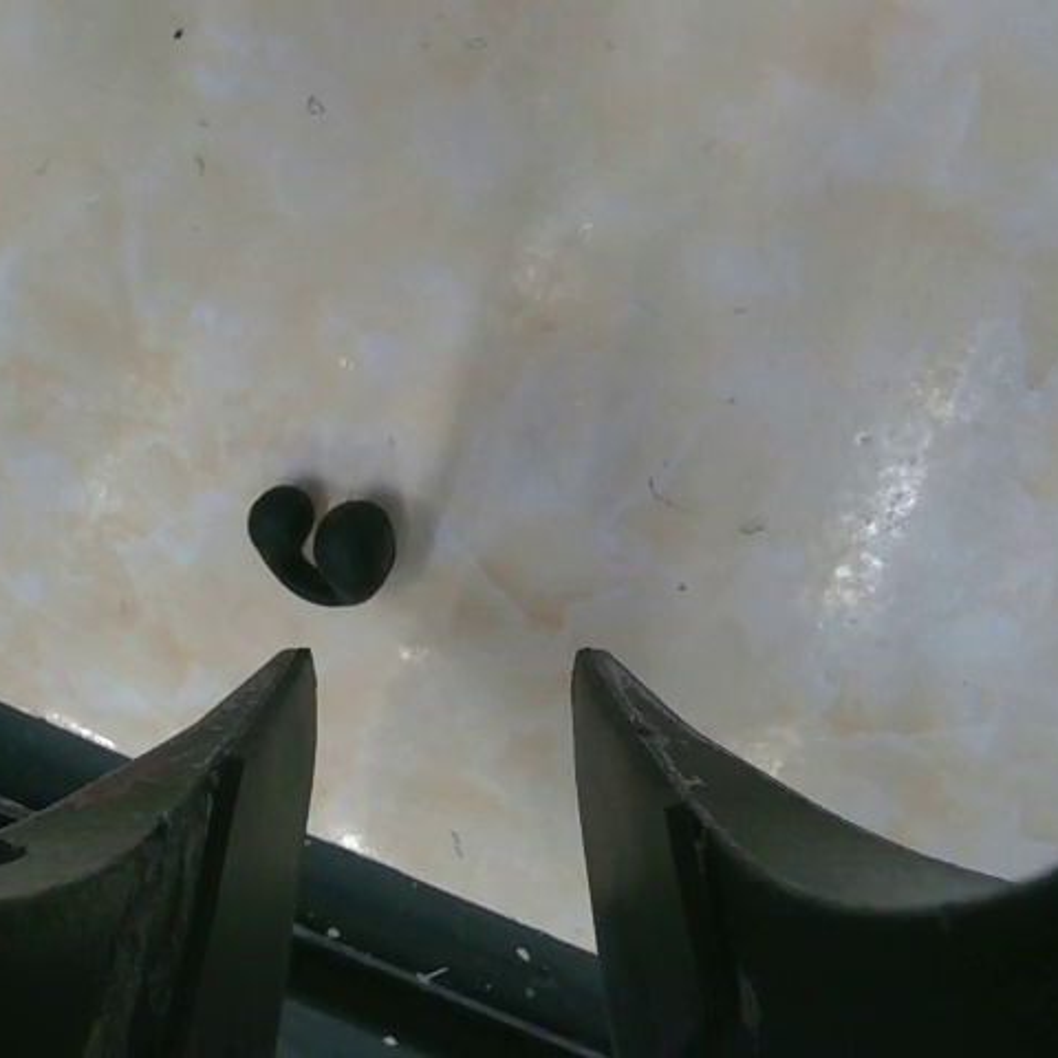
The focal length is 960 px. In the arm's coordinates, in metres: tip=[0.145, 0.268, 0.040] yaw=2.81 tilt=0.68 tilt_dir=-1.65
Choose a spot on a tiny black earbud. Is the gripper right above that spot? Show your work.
Tiny black earbud: pixel (355, 541)
Spot straight below the gripper: (479, 611)
Offset right in the image: about -0.021 m
Offset up in the image: about 0.015 m
Image right, in the arm's axes = (cos(yaw), sin(yaw)) = (cos(2.81), sin(2.81)) = (-0.946, 0.326)
Image up, in the arm's axes = (-sin(yaw), cos(yaw)) = (-0.326, -0.946)
Move = offset right * image right + offset up * image up = -0.021 * (-0.946, 0.326) + 0.015 * (-0.326, -0.946) = (0.015, -0.021) m
Goal = tip + move = (0.145, 0.268) + (0.015, -0.021) = (0.160, 0.247) m
Distance to move = sqrt(0.015^2 + (-0.021)^2) = 0.026 m
Lined up (within 0.02 m)? 0.026 >= 0.02, so no
